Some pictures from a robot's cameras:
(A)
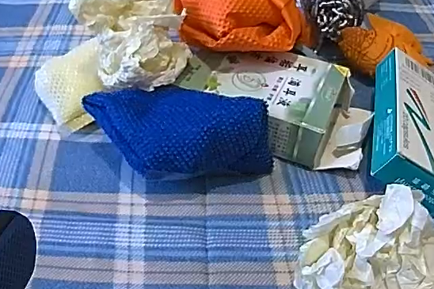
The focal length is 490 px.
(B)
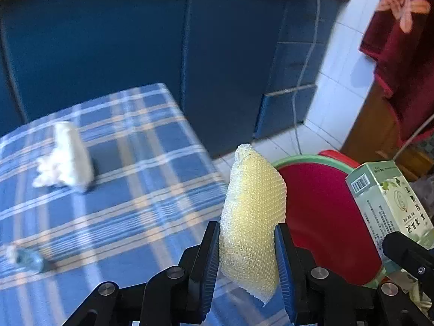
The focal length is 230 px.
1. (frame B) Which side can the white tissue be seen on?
Left
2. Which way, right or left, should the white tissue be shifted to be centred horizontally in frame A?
Left
